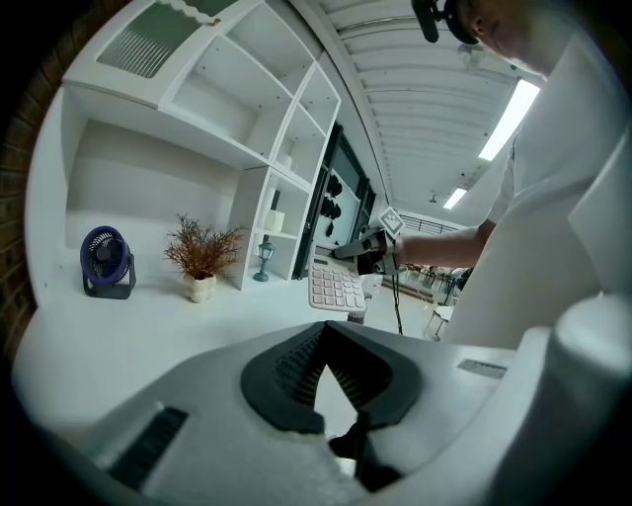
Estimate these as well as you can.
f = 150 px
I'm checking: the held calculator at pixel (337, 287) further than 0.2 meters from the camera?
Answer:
Yes.
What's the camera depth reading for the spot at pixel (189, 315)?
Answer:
~0.32 meters.
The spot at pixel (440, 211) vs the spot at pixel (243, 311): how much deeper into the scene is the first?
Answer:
~3.59 meters.
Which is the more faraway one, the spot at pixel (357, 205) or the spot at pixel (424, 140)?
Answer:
The spot at pixel (357, 205).
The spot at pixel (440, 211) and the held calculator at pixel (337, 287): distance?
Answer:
~5.63 meters.
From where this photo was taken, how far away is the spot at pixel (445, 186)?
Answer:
~2.69 meters.
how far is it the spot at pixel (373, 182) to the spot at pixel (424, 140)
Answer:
~1.69 meters.
